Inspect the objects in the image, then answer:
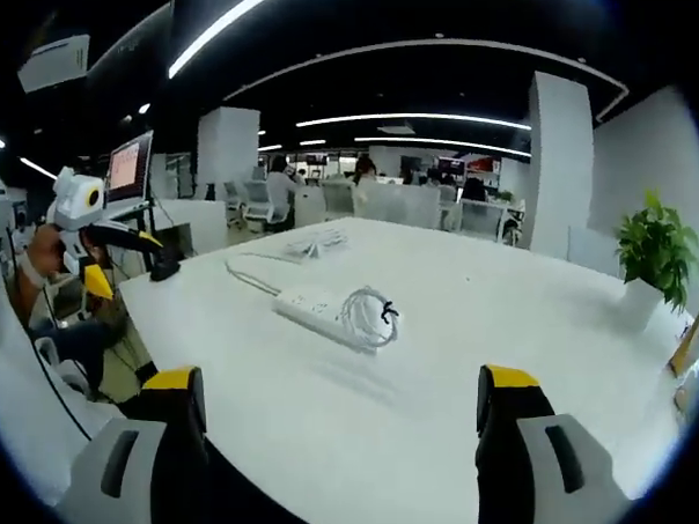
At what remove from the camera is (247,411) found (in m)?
0.210

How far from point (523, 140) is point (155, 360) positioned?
6.424 meters

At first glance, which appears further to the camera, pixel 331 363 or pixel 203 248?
pixel 203 248

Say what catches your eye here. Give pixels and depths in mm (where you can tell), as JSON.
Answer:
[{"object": "power strip", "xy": [307, 305], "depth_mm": 384}, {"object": "bundled cable", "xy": [368, 318]}]

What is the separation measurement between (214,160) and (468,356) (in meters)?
5.249

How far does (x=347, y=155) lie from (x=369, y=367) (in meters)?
5.319

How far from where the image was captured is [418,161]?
481.6 cm

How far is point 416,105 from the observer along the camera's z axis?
4012 millimetres

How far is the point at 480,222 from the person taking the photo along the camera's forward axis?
1.899 m

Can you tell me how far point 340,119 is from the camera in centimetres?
468.3

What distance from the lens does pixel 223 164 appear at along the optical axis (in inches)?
163.99

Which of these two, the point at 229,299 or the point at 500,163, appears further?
the point at 500,163

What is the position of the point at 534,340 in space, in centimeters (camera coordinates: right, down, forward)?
(32.5, 13.5, 32.2)

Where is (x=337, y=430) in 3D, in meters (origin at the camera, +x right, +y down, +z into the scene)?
(-0.011, 0.167, 0.201)

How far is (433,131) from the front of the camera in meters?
4.690

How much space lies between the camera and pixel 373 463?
16.5 cm

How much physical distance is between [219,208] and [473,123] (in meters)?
5.305

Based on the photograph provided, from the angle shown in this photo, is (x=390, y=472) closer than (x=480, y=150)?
Yes
